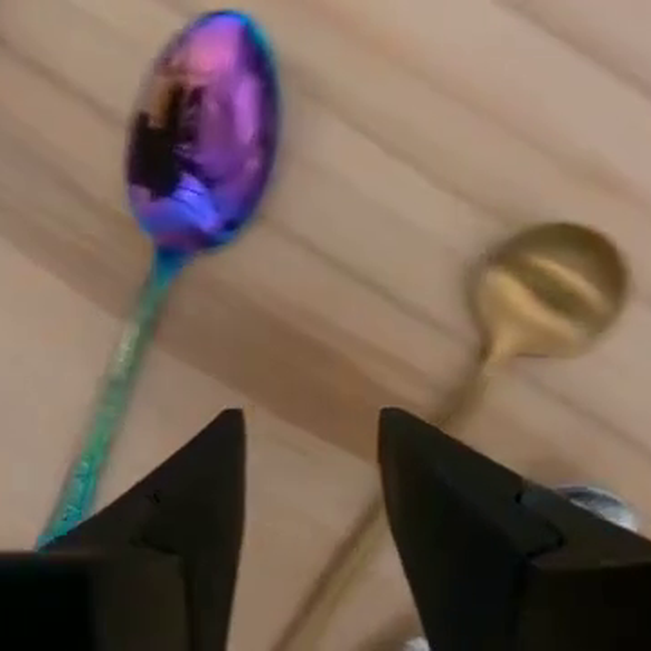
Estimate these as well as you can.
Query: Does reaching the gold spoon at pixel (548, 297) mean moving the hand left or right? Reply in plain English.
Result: I'd say right.
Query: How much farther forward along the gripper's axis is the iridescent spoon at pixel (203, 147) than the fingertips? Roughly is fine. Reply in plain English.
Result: About 69 millimetres, forward only.
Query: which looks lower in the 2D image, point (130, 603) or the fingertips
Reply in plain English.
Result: Point (130, 603) is lower in the 2D image.
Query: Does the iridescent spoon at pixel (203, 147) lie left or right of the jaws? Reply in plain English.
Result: Left, as far as I can tell.
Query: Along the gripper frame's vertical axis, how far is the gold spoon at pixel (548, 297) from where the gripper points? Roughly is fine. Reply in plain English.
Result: Around 7 millimetres up, I think.
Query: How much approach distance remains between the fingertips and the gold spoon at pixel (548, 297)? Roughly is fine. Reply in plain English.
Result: 59 millimetres in the pointing direction.
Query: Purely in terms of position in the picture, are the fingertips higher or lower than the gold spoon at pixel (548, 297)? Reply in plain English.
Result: In the picture, the fingertips appear lower than the gold spoon at pixel (548, 297).
